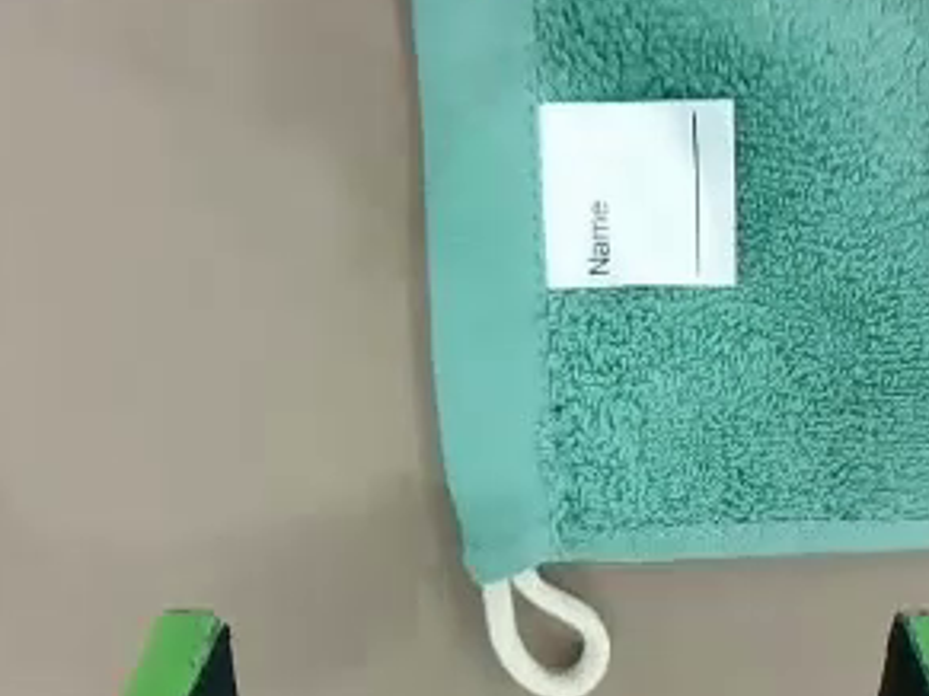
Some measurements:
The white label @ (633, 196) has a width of 3.2 centimetres.
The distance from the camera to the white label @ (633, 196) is 18.6 centimetres.
